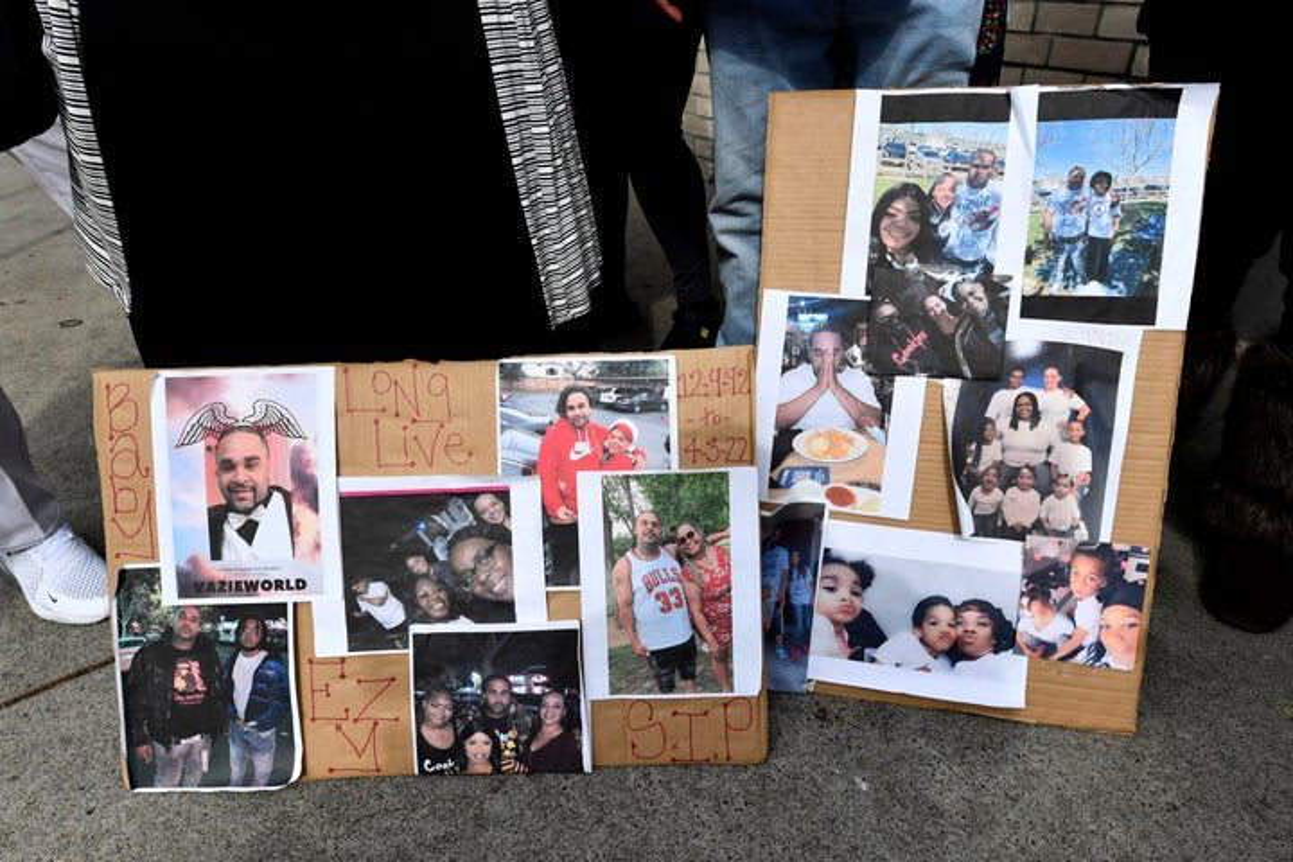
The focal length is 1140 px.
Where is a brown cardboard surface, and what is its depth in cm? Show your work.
Location: (444, 444)
Opposite edges: (99, 471), (762, 692)
Apparent size = √((762 − 99)² + (692 − 471)²) = 699 px
Physical size ≈ 82.0 cm
Depth = focal length × physical size ÷ apparent size = 1140 × 82.0 ÷ 699 = 133.7 cm
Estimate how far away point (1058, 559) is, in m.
1.354
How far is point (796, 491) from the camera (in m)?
1.407
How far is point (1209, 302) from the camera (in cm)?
183.9
